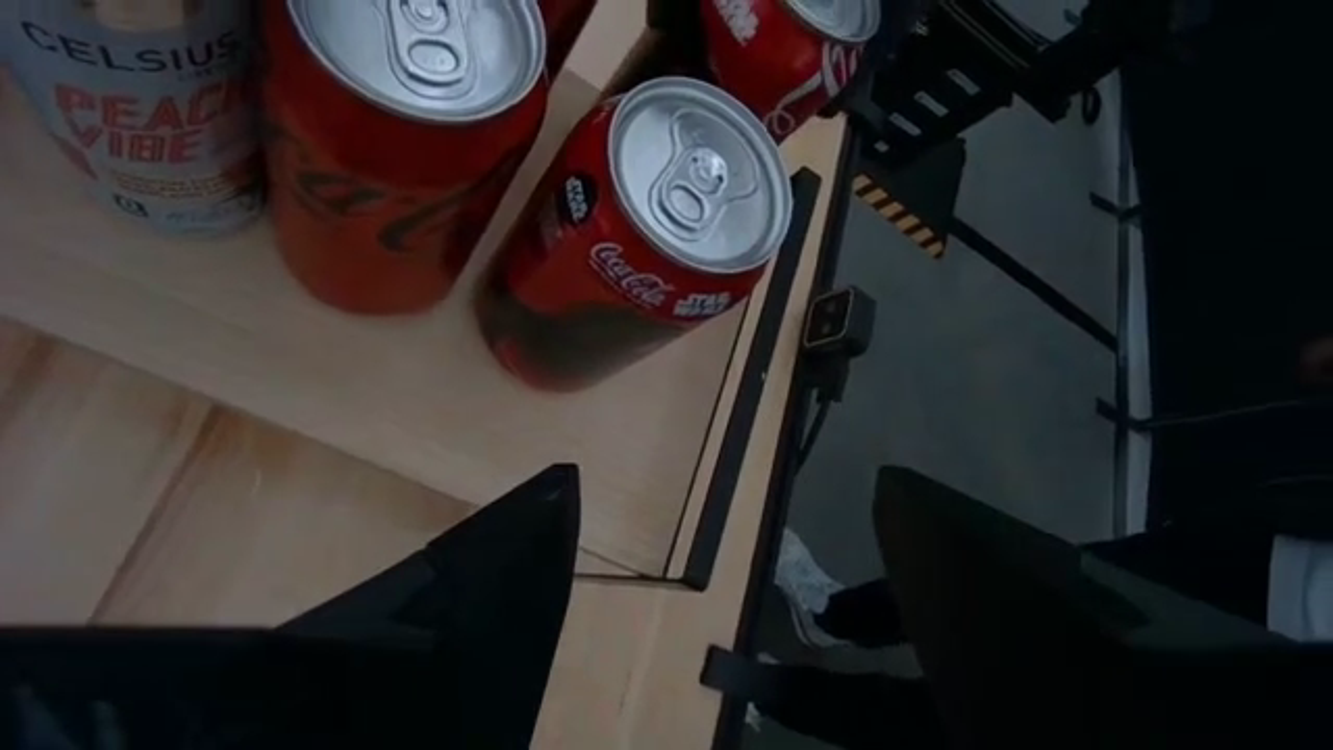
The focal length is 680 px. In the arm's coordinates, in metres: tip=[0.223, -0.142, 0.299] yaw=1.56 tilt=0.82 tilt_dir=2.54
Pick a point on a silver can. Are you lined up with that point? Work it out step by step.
Silver can: at (132, 65)
Where the gripper would land if lowered vertically: (401, 565)
Offset right in the image ≈ -0.104 m
Offset up in the image ≈ 0.089 m
Image right, in the arm's axes = (cos(yaw), sin(yaw)) = (cos(1.56), sin(1.56)) = (0.011, 1.000)
Image up, in the arm's axes = (-sin(yaw), cos(yaw)) = (-1.000, 0.011)
Move = offset right × image right + offset up × image up = -0.104 × (0.011, 1.000) + 0.089 × (-1.000, 0.011) = (-0.090, -0.103) m
Target = tip + move = (0.223, -0.142) + (-0.090, -0.103) = (0.133, -0.245) m
Distance to move = √((-0.090)² + (-0.103)²) = 0.137 m
Lined up (within 0.02 m)? 0.137 ≥ 0.02, so no
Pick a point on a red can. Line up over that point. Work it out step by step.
Red can: at (650, 230)
Where the gripper would land if lowered vertically: (401, 565)
Offset right in the image ≈ 0.004 m
Offset up in the image ≈ 0.068 m
Image right, in the arm's axes = (cos(yaw), sin(yaw)) = (cos(1.56), sin(1.56)) = (0.011, 1.000)
Image up, in the arm's axes = (-sin(yaw), cos(yaw)) = (-1.000, 0.011)
Move = offset right × image right + offset up × image up = 0.004 × (0.011, 1.000) + 0.068 × (-1.000, 0.011) = (-0.068, 0.005) m
Target = tip + move = (0.223, -0.142) + (-0.068, 0.005) = (0.155, -0.137) m
Distance to move = √((-0.068)² + 0.005²) = 0.068 m
Lined up before moving (within 0.02 m)? 0.068 ≥ 0.02, so no
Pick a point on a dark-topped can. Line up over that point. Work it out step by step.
Dark-topped can: at (784, 42)
Where the gripper would land if lowered vertically: (401, 565)
Offset right in the image ≈ 0.040 m
Offset up in the image ≈ 0.132 m
Image right, in the arm's axes = (cos(yaw), sin(yaw)) = (cos(1.56), sin(1.56)) = (0.011, 1.000)
Image up, in the arm's axes = (-sin(yaw), cos(yaw)) = (-1.000, 0.011)
Move = offset right × image right + offset up × image up = 0.040 × (0.011, 1.000) + 0.132 × (-1.000, 0.011) = (-0.132, 0.041) m
Target = tip + move = (0.223, -0.142) + (-0.132, 0.041) = (0.091, -0.101) m
Distance to move = √((-0.132)² + 0.041²) = 0.138 m
Lined up before moving (within 0.02 m)? 0.138 ≥ 0.02, so no
